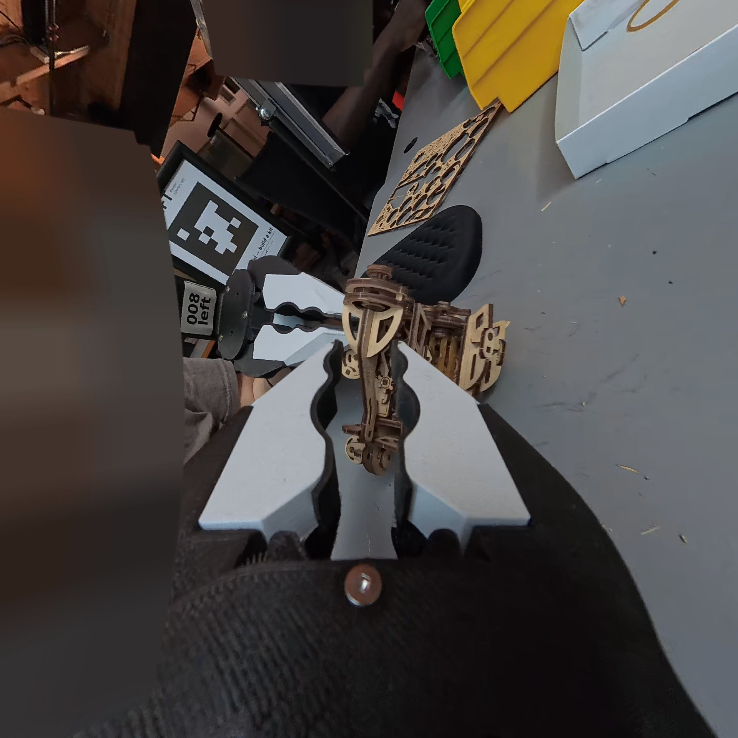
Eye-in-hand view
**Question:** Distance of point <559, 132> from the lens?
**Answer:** Maybe 8.5 in.

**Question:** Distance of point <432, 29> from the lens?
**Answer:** Maybe 18.4 in.

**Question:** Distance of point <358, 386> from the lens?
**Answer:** Maybe 12.8 in.

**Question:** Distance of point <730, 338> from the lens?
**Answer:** Maybe 4.8 in.

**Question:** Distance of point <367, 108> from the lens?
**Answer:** Maybe 29.1 in.

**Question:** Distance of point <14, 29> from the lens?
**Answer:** Maybe 122.0 in.

